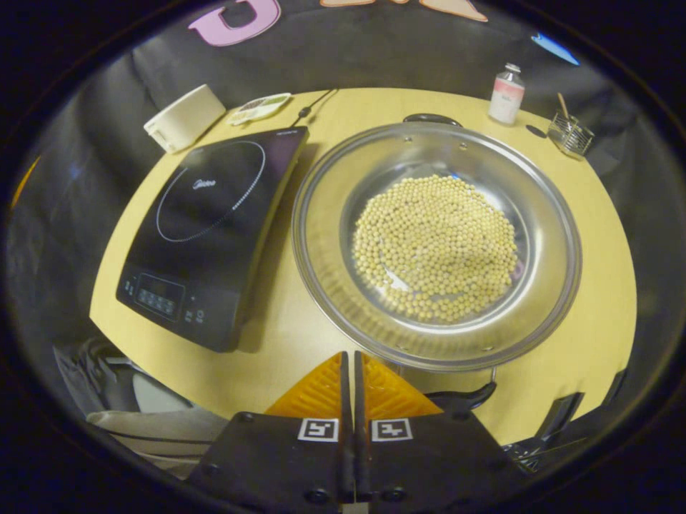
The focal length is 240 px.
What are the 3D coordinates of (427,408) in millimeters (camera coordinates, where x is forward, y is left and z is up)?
(72, -35, -73)

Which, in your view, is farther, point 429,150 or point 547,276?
point 429,150

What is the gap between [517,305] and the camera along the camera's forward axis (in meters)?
0.175

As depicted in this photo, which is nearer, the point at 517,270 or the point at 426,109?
the point at 517,270

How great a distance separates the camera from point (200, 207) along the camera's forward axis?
0.802ft

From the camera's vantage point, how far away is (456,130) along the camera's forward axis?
0.714 feet

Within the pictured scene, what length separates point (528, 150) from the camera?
0.288 metres

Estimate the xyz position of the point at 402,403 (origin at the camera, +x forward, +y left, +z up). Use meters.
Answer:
(0.078, -0.025, -0.072)

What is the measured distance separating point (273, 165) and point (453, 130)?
23.1 cm

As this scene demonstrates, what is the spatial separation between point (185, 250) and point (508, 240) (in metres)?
0.379

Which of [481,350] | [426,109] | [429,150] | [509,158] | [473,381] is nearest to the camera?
[481,350]

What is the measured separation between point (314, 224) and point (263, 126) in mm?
397

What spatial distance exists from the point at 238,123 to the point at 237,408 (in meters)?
0.639

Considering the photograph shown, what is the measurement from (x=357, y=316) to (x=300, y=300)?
0.081 m

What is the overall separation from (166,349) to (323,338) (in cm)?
24.7

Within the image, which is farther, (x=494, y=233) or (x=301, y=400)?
(x=494, y=233)

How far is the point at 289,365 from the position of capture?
20.9cm

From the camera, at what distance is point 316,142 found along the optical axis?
1.179 feet

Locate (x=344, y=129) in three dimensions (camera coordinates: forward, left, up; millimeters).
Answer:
(368, 0, 270)

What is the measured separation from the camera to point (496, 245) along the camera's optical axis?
0.227 meters

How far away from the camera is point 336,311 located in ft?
0.554

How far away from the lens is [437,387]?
0.578 feet

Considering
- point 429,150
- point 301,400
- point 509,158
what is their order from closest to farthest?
point 301,400 → point 509,158 → point 429,150
